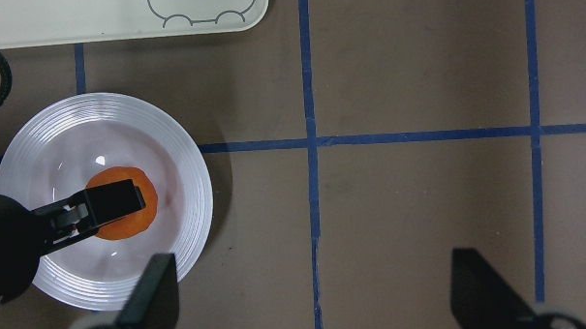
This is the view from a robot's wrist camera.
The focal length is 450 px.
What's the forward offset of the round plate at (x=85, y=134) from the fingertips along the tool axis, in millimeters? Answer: Approx. 304 mm.
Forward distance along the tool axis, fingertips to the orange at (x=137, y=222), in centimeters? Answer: Approx. 25.7 cm.
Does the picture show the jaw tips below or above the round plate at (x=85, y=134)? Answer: In the picture, the jaw tips are below the round plate at (x=85, y=134).
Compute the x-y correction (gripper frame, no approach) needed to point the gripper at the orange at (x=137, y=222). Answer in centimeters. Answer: It's 14.6 cm left and 8.8 cm down in the gripper's frame.
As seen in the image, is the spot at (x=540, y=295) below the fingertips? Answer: Yes.
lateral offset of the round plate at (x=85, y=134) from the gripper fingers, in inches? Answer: Something like 8.3 in left.
